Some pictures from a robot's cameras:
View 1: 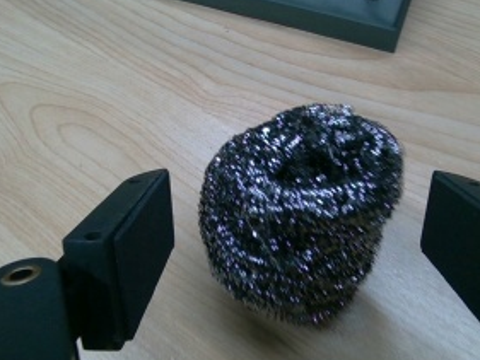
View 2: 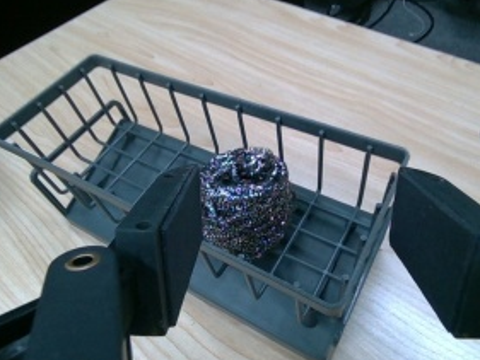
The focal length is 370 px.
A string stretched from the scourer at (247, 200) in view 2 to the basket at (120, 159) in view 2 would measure 0.16 m.
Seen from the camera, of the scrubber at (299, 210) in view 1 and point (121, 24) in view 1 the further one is point (121, 24) in view 1.
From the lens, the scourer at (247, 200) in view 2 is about 0.18 m away.
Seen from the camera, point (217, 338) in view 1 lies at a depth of 0.12 m.
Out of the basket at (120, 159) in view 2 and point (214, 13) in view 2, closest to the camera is the basket at (120, 159) in view 2.
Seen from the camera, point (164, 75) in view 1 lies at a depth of 0.19 m.
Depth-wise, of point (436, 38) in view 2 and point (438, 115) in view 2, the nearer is point (438, 115) in view 2.
